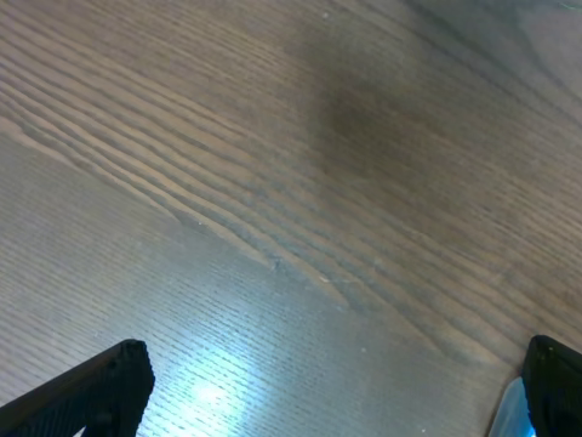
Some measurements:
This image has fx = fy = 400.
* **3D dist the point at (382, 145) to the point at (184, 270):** 17.0cm
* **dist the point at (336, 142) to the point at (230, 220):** 9.5cm
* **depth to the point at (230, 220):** 29.0cm
